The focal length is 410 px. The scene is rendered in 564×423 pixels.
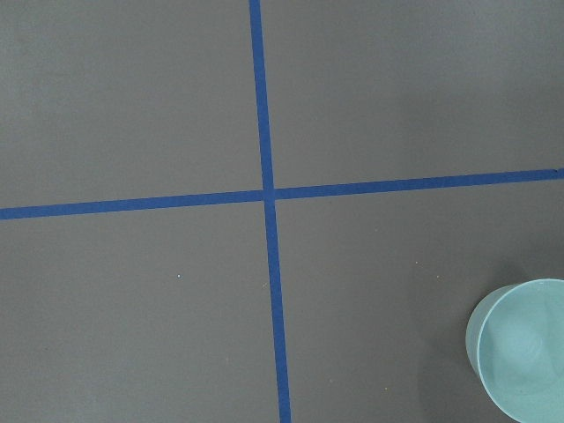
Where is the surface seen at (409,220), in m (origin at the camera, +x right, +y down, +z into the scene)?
(0.118, 0.007, 0.380)

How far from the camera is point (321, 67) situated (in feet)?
1.25

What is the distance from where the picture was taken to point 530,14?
0.39 meters

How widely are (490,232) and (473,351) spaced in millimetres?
111

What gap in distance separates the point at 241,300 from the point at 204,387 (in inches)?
3.34

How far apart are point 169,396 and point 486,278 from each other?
31.1 cm

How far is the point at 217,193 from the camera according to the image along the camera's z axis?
14.85 inches

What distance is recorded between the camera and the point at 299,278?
0.38 metres

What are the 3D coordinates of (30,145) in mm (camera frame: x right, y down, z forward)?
(-231, -62, 375)

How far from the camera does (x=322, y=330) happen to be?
1.233 ft

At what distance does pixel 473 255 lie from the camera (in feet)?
1.25

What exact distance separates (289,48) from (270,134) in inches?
3.23

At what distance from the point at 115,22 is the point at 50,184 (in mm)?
162

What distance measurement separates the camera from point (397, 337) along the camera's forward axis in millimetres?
377

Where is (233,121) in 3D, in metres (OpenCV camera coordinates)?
(-0.044, -0.085, 0.379)

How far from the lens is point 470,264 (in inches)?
14.96

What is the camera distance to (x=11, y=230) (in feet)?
1.22

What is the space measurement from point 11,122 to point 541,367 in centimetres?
53.4
